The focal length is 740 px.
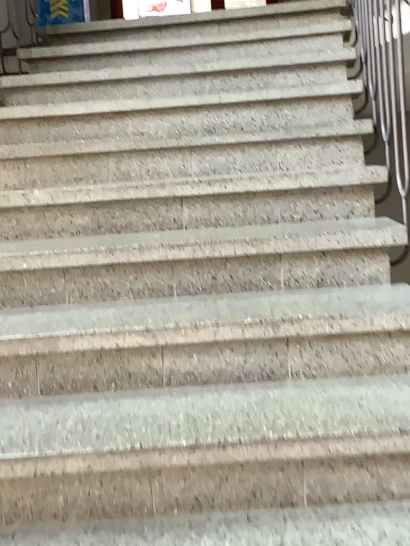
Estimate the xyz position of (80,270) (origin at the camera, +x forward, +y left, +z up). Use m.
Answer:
(2.14, 0.36, 0.01)

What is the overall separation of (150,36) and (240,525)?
2.67m

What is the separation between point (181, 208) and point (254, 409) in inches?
36.7

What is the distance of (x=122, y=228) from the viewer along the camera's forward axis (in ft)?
7.54

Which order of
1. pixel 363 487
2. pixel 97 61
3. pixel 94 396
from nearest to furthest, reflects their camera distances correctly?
pixel 363 487
pixel 94 396
pixel 97 61

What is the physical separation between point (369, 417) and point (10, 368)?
0.87m

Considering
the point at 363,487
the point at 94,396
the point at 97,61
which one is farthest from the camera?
the point at 97,61

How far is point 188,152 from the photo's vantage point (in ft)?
8.68

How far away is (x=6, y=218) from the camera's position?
7.83ft

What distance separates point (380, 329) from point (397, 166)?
583 mm

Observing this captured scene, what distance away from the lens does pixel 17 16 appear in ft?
12.9

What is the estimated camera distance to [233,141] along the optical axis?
8.71 ft

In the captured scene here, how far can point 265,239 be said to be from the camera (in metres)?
2.21

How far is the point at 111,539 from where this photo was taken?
148cm

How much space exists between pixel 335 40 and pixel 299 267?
5.26ft

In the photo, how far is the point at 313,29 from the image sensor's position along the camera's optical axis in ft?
11.0

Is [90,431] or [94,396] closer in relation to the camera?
[90,431]

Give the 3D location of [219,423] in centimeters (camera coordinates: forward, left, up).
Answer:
(161, -3, -32)

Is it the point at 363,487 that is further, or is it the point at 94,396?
the point at 94,396

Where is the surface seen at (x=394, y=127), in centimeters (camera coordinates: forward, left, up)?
(210, -55, 42)

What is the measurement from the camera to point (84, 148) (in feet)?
9.00

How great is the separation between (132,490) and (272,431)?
30cm
